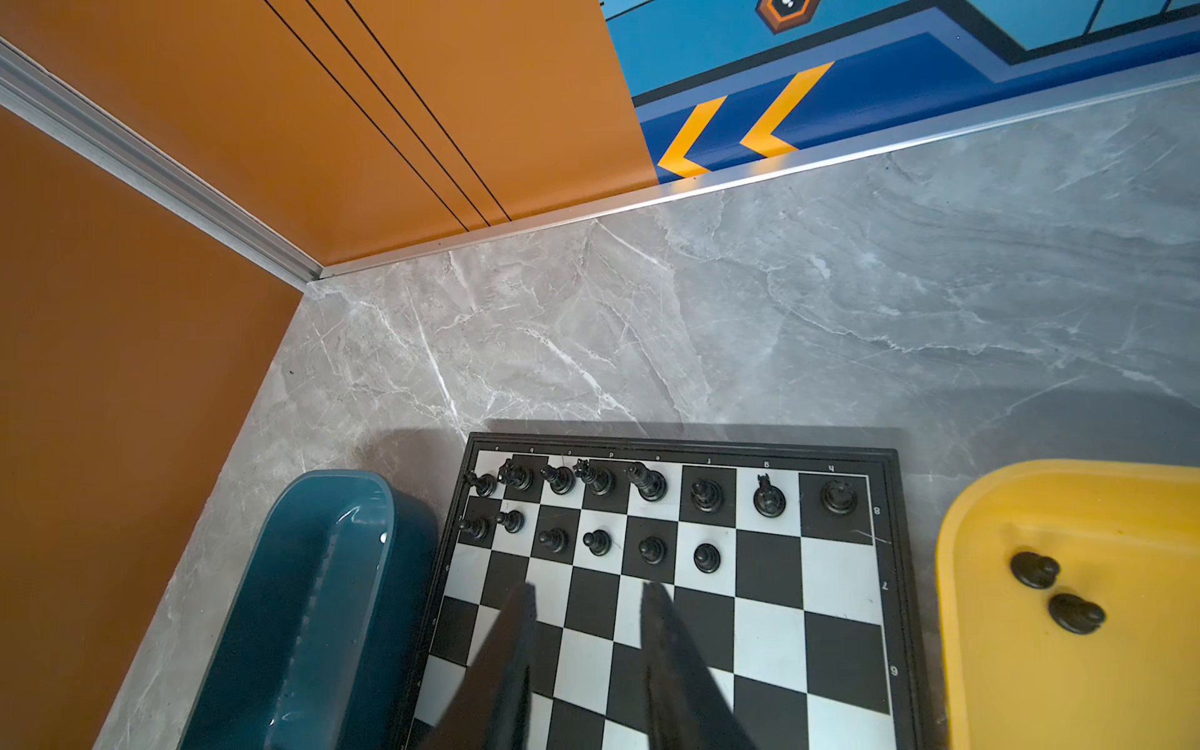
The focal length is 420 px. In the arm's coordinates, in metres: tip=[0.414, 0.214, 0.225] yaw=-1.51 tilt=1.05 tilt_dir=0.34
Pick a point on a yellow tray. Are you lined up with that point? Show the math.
Yellow tray: at (1072, 682)
Where the gripper would land if lowered straight down: (722, 611)
Gap right in the picture ≈ 0.147 m
Gap up in the picture ≈ -0.027 m
Picture right, in the arm's axes = (cos(yaw), sin(yaw)) = (cos(-1.51), sin(-1.51)) = (0.061, -0.998)
Picture up, in the arm's axes = (-sin(yaw), cos(yaw)) = (0.998, 0.061)
Move = gap right × picture right + gap up × picture up = 0.147 × (0.061, -0.998) + (-0.027) × (0.998, 0.061) = (-0.018, -0.148) m
Goal = tip + move = (0.414, 0.214) + (-0.018, -0.148) = (0.396, 0.066) m
Distance to move = √((-0.018)² + (-0.148)²) = 0.149 m
Lined up (within 0.02 m)? 0.149 ≥ 0.02, so no
